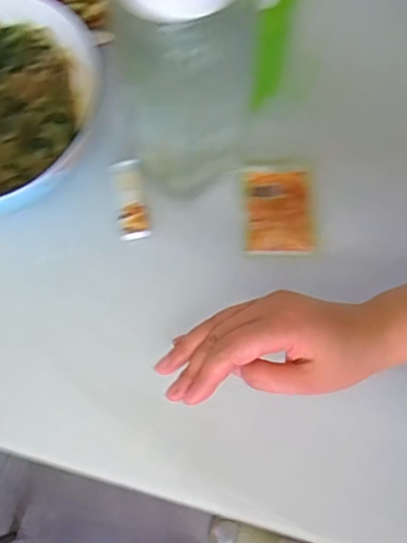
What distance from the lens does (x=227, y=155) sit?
0.534 metres

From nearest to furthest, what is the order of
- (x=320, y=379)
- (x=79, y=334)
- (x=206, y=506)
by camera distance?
(x=320, y=379) < (x=206, y=506) < (x=79, y=334)

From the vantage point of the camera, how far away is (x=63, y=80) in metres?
0.541

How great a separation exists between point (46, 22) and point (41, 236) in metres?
0.205

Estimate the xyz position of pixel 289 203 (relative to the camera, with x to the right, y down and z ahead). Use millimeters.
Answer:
(79, -61, 525)

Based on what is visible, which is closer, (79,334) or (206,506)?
(206,506)

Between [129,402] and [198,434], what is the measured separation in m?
0.067

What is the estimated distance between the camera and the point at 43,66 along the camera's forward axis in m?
0.538

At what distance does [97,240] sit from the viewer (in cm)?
52.6

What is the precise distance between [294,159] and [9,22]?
30.9 cm

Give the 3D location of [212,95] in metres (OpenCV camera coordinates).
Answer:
(0.008, -0.156, 0.511)

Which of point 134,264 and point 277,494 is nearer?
point 277,494

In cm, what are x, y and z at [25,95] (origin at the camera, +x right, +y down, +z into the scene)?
(-16.9, -16.5, 53.1)

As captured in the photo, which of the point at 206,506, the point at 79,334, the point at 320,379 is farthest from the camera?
the point at 79,334

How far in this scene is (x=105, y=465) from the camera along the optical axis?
44.7cm

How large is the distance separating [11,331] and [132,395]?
125mm

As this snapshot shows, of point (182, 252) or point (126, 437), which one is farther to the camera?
point (182, 252)

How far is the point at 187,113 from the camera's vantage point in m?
0.510

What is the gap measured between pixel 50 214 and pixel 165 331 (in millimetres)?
157

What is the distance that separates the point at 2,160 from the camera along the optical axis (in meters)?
0.501

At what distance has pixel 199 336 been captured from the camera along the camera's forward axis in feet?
1.240

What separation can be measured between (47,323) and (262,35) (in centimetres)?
31.7

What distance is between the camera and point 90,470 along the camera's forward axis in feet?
1.462
